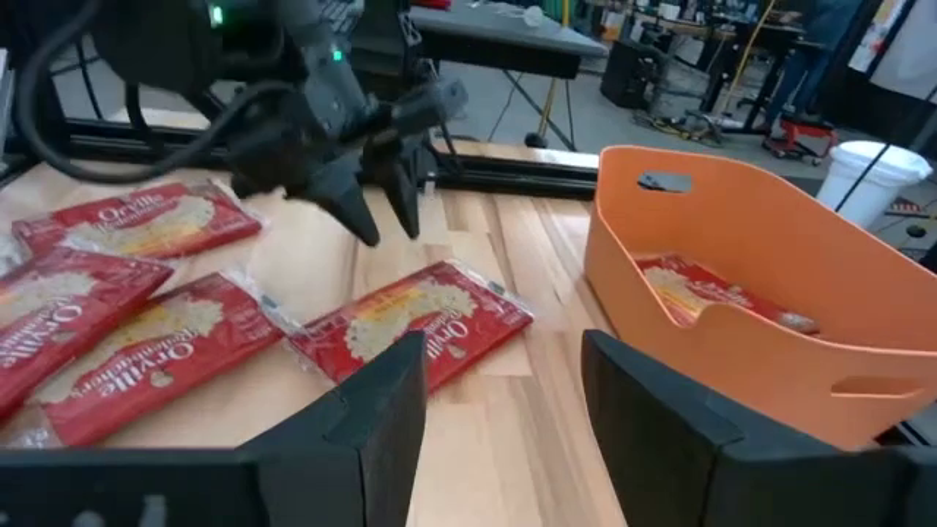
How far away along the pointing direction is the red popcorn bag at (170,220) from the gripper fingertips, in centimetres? 31.4
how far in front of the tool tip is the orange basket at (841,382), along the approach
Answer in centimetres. 13.7
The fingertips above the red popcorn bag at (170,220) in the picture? no
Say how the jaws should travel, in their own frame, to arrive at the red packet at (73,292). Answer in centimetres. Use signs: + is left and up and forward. +27.6, -7.2, +19.5
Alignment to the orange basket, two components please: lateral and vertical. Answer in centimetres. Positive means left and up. -20.9, -10.3
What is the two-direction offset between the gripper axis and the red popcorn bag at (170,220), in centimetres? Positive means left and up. +27.6, -5.3
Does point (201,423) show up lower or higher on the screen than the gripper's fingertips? lower
